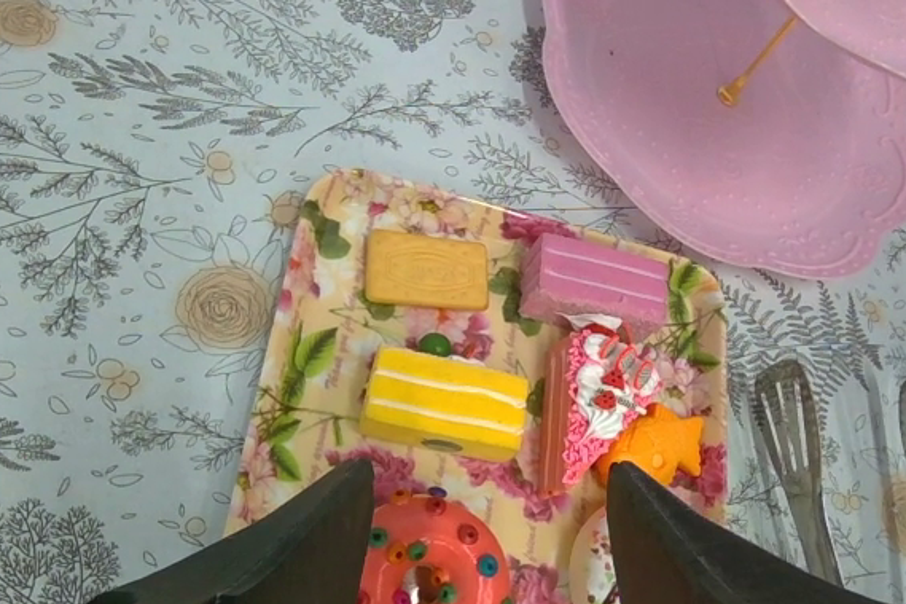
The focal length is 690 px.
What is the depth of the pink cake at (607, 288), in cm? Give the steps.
Physical span ≈ 6.8 cm
Opposite edges: (523, 273), (666, 299)
Span in pixels = √((666 − 523)² + (299 − 273)²) = 145 px
Distance = focal length × physical span / span in pixels = 690 × 6.8 / 145 = 32.4 cm
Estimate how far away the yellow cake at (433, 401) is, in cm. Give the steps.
Physical span ≈ 6.4 cm
Opposite edges: (366, 388), (524, 420)
Span in pixels = √((524 − 366)² + (420 − 388)²) = 161 px
Distance = focal length × physical span / span in pixels = 690 × 6.4 / 161 = 27.4 cm
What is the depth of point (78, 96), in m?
0.298
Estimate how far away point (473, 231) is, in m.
0.332
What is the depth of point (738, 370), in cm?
36.3
